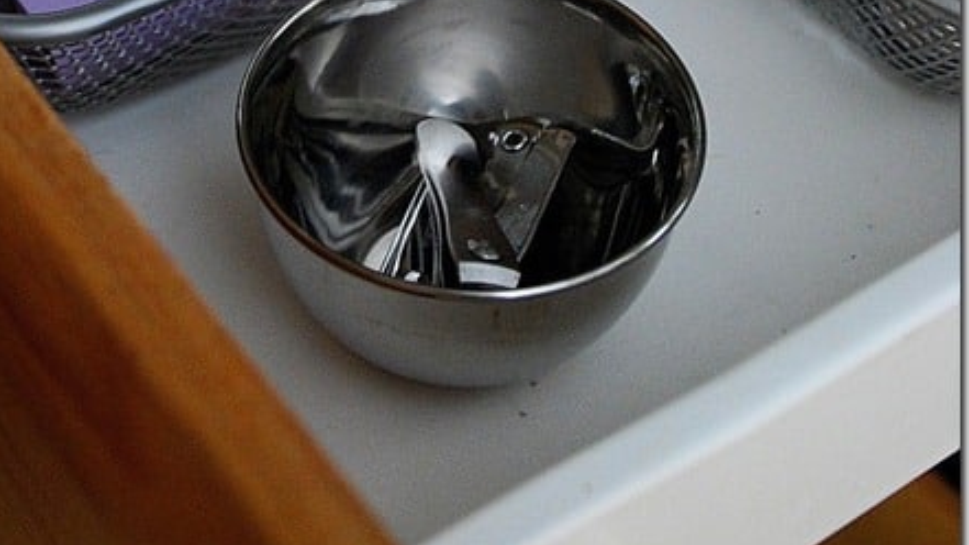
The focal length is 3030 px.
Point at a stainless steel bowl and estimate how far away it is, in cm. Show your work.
Location: (466, 165)
Opposite edges: (242, 148), (699, 174)
Size in the image = √((699 − 242)² + (174 − 148)²) = 458 px
True size ≈ 11.2 cm
Depth = focal length × true size ÷ size in the image = 3030 × 11.2 ÷ 458 = 74.1 cm
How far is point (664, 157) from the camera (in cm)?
73.1
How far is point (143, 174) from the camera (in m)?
0.754
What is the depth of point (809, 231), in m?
0.748
